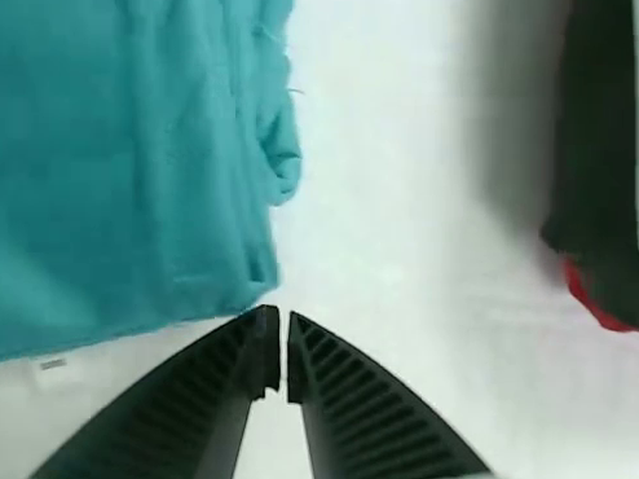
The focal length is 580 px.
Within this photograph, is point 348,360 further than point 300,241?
No

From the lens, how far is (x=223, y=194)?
0.475ft

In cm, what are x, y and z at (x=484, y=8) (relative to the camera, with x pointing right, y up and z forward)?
(4.5, 6.2, 16.0)

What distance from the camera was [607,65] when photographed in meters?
0.13

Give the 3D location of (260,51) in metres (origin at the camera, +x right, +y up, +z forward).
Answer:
(-0.016, 0.050, 0.154)

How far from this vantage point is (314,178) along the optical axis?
0.522ft

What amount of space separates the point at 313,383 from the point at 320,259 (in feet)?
0.19

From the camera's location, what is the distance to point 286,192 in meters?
0.16

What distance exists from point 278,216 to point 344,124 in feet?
0.10

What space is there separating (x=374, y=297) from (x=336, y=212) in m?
0.03

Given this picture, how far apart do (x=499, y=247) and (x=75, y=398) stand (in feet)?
0.41

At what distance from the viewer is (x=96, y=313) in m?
0.15

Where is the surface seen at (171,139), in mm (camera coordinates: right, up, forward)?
(-37, 25, 144)

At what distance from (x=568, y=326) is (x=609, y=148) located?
5.6cm

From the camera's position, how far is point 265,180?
156 mm

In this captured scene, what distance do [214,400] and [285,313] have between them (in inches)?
2.34

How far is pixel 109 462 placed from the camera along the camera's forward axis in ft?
0.28

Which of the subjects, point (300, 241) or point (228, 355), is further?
point (300, 241)

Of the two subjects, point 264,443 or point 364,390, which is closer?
point 364,390

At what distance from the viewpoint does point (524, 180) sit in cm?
16.2

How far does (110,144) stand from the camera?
0.481ft
